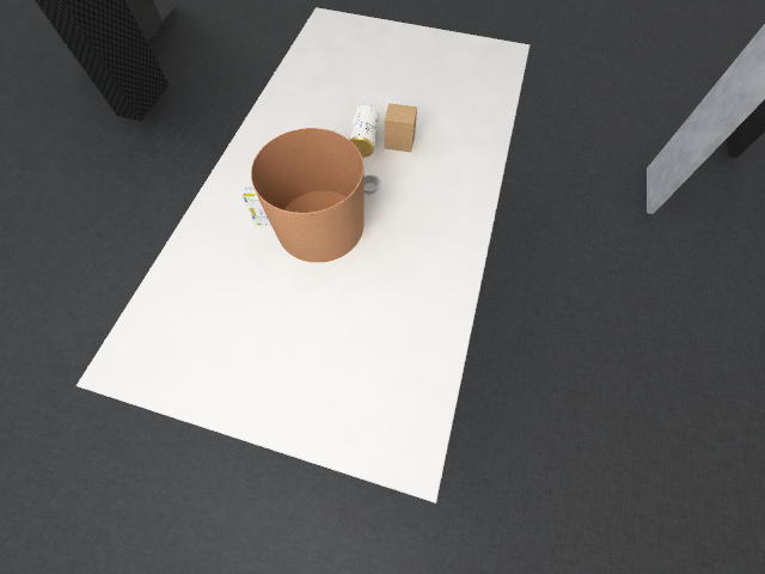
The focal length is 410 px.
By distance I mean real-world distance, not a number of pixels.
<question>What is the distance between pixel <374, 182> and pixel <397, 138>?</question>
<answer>13 centimeters</answer>
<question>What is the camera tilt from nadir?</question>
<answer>27°</answer>
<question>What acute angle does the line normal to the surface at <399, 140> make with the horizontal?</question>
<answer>0°</answer>
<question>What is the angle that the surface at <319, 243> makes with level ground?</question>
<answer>88°</answer>
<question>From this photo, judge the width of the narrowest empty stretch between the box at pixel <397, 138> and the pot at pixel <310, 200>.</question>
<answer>18 centimeters</answer>
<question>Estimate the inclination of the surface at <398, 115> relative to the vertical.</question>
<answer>88°</answer>
